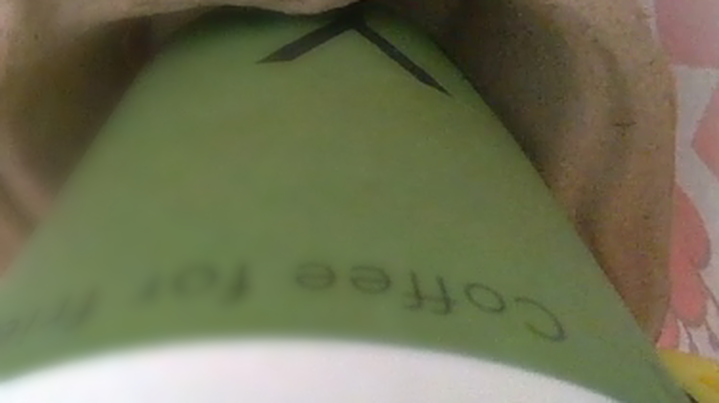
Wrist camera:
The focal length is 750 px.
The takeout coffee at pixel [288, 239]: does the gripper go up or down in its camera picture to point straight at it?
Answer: Up.
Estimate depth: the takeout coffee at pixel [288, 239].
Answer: 6.5 centimetres.
